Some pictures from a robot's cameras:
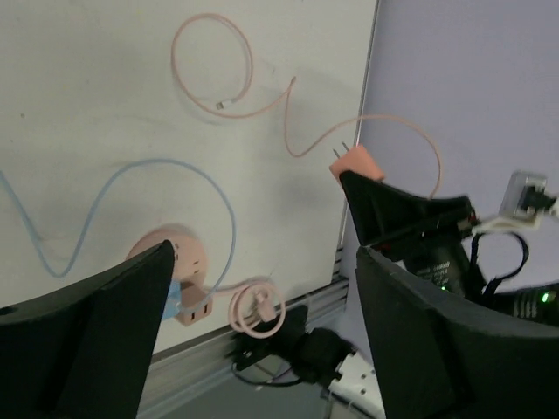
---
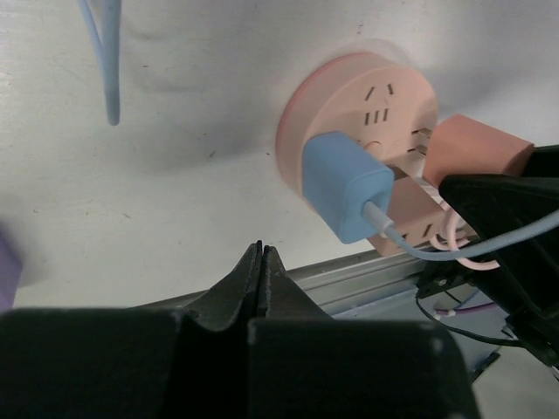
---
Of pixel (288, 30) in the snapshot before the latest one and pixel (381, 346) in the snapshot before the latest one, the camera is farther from pixel (288, 30) in the snapshot before the latest one.
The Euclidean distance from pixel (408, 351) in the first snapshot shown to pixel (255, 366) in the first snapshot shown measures 59.0 cm.
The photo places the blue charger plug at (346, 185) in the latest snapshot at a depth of 15.6 cm.
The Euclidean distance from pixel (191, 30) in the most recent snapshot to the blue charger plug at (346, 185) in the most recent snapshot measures 9.9 cm.
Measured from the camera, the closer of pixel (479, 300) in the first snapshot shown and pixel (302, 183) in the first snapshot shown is pixel (479, 300) in the first snapshot shown.
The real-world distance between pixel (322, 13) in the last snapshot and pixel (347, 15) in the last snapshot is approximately 1.5 cm.
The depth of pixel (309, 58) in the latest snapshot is 18.5 cm.
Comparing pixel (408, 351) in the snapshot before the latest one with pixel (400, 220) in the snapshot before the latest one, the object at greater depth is pixel (400, 220) in the snapshot before the latest one.
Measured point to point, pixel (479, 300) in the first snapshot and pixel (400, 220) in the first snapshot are 9.5 cm apart.
